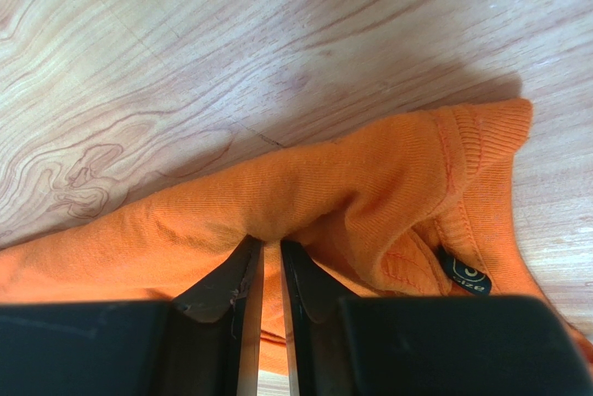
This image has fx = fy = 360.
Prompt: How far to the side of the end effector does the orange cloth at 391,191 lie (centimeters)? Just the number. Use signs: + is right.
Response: 3.5

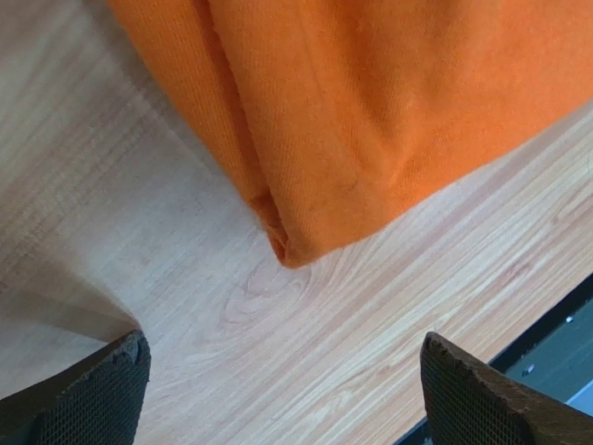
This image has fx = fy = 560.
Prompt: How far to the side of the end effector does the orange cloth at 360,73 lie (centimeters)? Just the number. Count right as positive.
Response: 1.6

